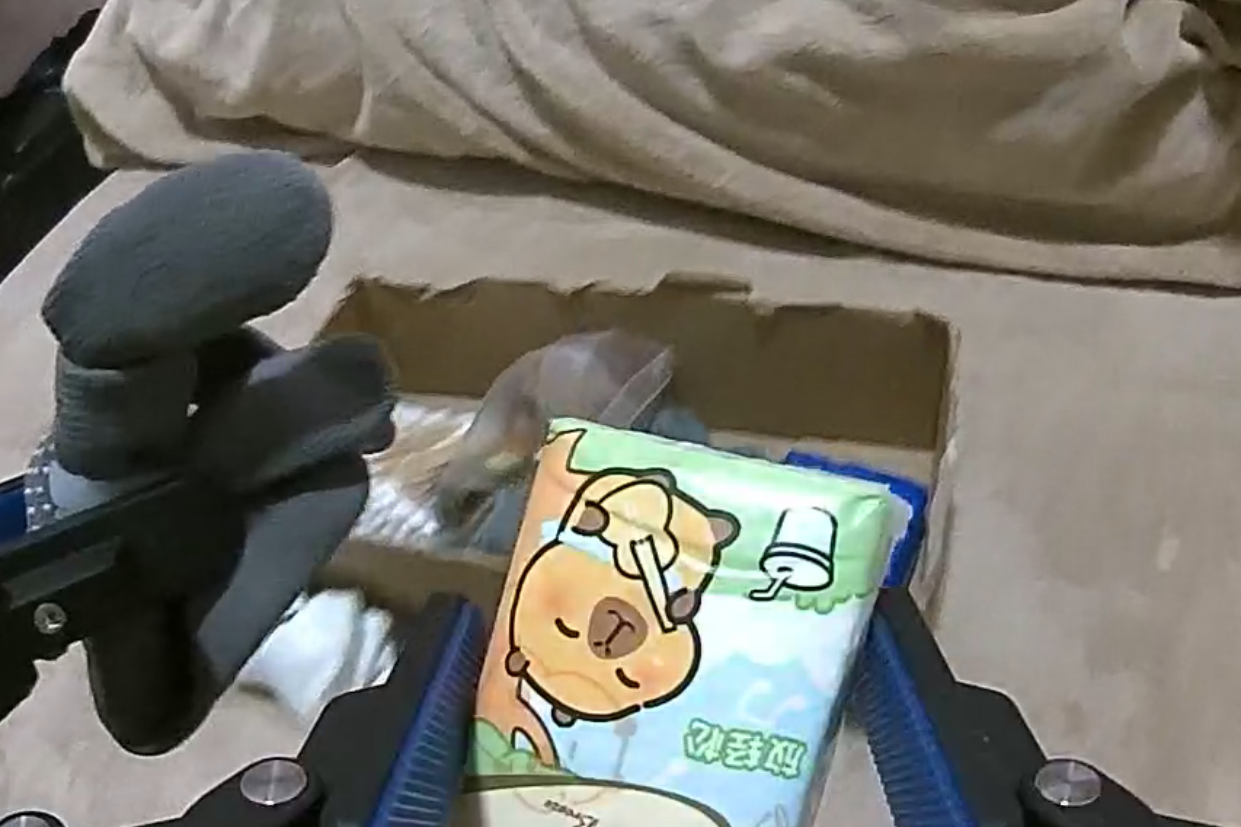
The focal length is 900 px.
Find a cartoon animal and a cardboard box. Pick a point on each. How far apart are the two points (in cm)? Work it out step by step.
Cartoon animal: at (604, 602), depth: about 10.5 cm
Cardboard box: at (854, 385), depth: about 33.2 cm
Difference across the image: about 8.1 cm
Depth difference = 33.2 - 10.5 = 22.7 cm
Total distance = sqrt(difference across the image^2 + depth difference^2) = sqrt(8.1^2 + 22.7^2) = 24.1 cm
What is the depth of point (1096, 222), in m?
0.395
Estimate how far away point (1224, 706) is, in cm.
24.9
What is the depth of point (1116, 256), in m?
0.400
